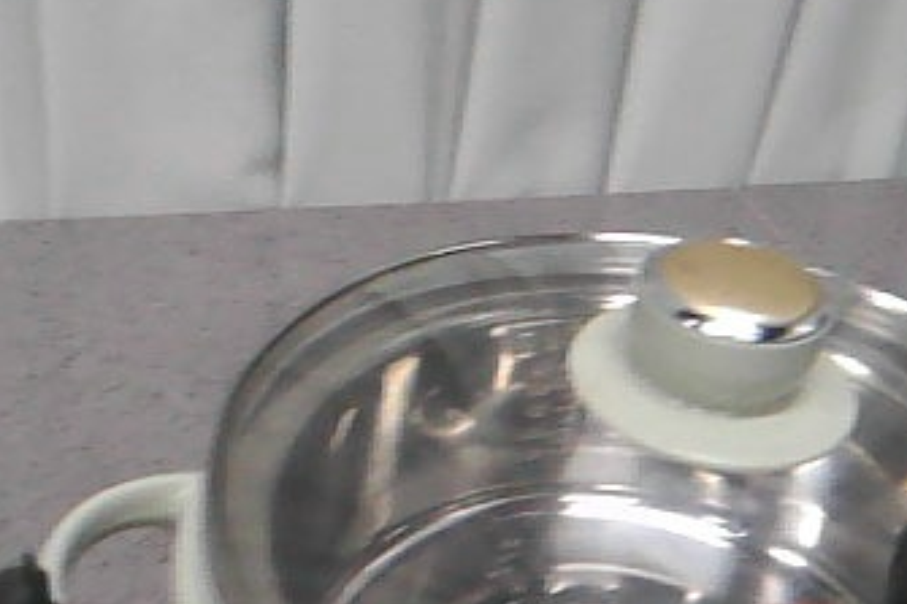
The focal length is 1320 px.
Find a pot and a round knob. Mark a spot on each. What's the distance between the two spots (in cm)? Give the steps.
Pot: pixel (542, 518), depth ≈ 43.9 cm
Round knob: pixel (726, 326), depth ≈ 29.1 cm
Gap in the image plane ≈ 6.9 cm
Depth gap = 43.9 − 29.1 = 14.8 cm
Distance = √(gap in the image plane² + depth gap²) = √(6.9² + 14.8²) = 16.3 cm
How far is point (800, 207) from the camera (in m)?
0.794
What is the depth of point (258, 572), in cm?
29.8
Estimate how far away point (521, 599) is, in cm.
43.6
